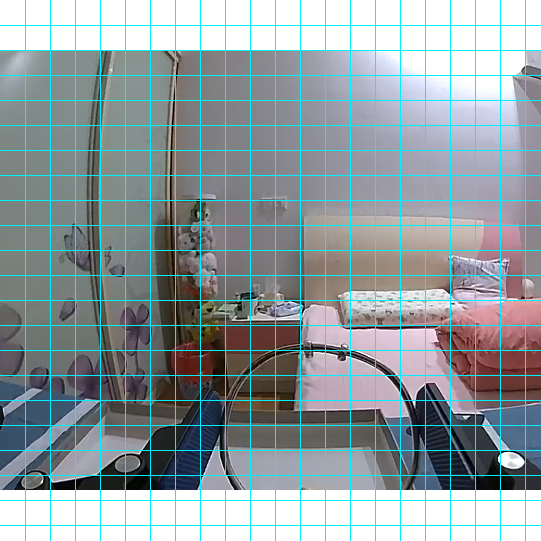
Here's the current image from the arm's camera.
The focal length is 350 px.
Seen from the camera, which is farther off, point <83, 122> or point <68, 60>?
point <83, 122>
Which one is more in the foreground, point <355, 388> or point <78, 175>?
point <355, 388>
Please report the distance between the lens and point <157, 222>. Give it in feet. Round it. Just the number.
7
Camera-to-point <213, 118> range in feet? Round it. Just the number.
7
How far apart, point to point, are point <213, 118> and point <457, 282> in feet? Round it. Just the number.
6
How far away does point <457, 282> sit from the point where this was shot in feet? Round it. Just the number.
6
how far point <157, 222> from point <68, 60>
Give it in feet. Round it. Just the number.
4
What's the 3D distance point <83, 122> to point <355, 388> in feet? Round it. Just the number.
5
